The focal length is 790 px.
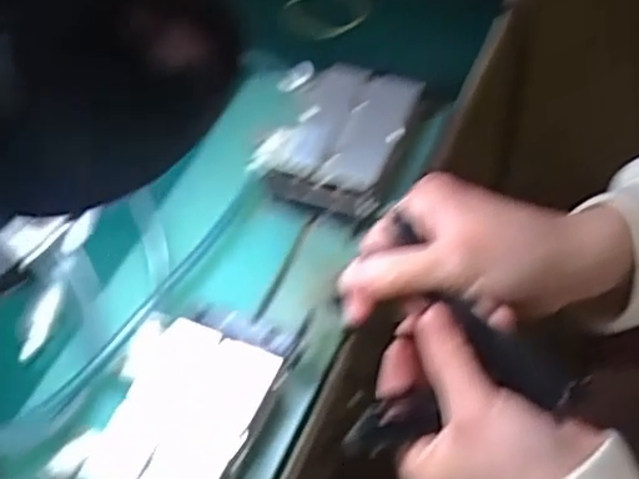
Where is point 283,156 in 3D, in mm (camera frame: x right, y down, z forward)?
(-18, -42, 401)

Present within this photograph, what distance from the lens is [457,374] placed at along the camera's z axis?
34.4cm

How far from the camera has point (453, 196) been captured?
1.215 feet

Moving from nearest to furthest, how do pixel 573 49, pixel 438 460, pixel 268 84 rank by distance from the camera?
pixel 438 460
pixel 268 84
pixel 573 49

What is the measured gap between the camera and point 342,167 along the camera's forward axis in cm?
39.9

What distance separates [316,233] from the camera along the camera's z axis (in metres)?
0.392

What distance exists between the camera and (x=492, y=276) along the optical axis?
35.2 cm

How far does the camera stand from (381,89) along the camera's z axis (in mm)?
424

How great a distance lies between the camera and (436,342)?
13.85 inches

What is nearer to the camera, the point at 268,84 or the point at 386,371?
the point at 386,371

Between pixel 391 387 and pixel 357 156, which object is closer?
pixel 391 387

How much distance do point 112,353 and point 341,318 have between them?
0.104m

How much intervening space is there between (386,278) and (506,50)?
21.8 cm

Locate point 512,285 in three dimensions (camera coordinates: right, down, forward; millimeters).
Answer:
(86, 20, 355)

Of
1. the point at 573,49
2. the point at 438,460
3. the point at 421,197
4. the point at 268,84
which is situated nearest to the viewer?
the point at 438,460

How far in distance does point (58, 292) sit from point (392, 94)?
0.200m

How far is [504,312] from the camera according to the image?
13.98 inches

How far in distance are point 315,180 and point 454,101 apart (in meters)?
0.106

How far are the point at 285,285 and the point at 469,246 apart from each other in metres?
0.092

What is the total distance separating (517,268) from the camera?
13.91 inches

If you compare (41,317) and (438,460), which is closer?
(438,460)

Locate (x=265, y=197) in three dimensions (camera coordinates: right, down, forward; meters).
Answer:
(-0.027, -0.021, 0.397)

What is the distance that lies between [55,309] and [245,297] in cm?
9.3
